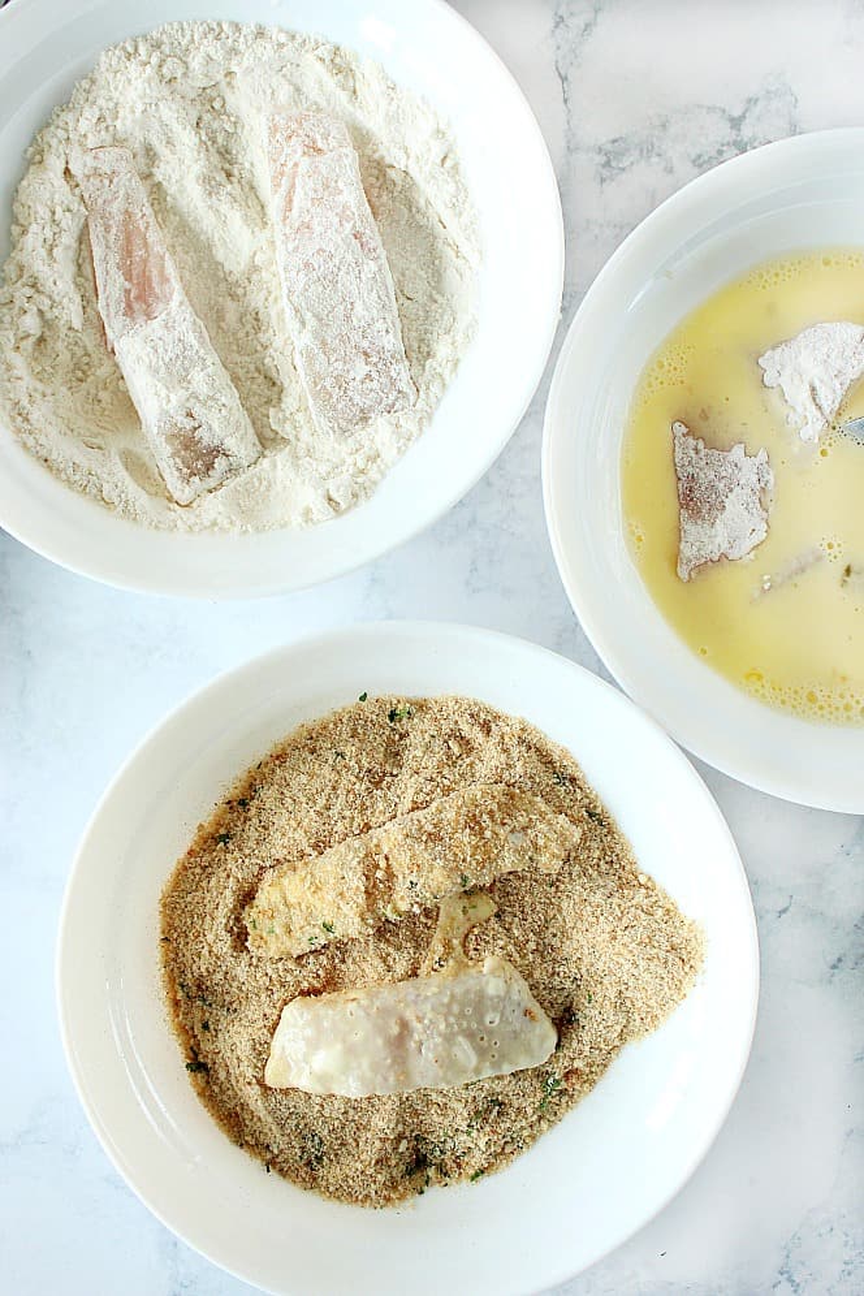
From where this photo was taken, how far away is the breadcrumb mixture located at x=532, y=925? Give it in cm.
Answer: 53.2cm.
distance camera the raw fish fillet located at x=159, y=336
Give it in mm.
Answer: 507mm.
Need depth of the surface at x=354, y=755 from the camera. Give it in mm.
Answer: 535mm.
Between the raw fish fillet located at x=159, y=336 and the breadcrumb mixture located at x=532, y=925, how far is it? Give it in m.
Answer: 0.217m.
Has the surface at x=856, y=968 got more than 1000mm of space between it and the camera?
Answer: No.
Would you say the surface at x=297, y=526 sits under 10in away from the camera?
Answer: No.
